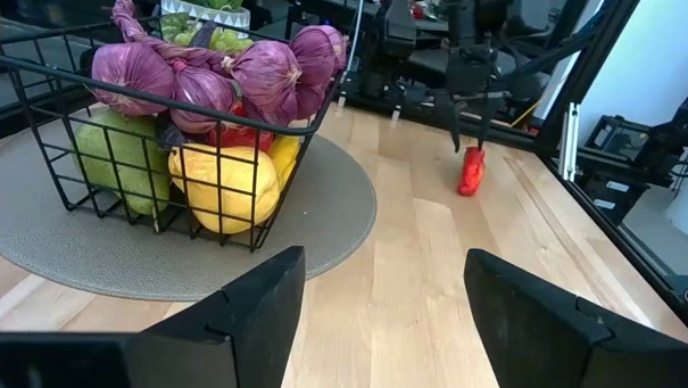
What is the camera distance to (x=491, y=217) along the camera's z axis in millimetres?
477

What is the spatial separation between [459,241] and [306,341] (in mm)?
229

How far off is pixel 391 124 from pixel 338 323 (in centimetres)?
49.7

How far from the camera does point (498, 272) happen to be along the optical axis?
83 mm

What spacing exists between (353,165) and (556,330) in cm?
46.1

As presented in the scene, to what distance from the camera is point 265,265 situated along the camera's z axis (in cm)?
9.0

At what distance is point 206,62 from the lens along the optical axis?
11.08 inches

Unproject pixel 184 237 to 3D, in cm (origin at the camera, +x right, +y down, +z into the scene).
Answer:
(-13.9, 3.8, 32.4)

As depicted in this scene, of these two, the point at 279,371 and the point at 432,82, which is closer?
the point at 279,371

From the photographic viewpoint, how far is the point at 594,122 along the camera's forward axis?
10.700 feet

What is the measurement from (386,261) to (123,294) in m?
0.221

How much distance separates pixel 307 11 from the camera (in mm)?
1180

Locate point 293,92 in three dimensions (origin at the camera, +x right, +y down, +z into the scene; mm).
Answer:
(-41, -84, 309)

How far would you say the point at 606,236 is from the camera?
50.2 cm

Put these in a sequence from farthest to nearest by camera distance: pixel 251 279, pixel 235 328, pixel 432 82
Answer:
pixel 432 82 > pixel 251 279 > pixel 235 328

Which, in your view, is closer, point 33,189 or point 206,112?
point 206,112

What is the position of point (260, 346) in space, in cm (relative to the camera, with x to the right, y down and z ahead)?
(-1.6, 3.0, 7.2)

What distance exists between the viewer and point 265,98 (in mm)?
284

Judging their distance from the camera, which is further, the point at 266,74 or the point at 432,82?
the point at 432,82

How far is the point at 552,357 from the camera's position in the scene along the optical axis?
0.064 m

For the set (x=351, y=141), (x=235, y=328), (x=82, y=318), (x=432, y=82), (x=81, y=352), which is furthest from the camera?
(x=432, y=82)

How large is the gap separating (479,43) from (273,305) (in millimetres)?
514

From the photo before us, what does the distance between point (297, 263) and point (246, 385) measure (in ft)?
0.110
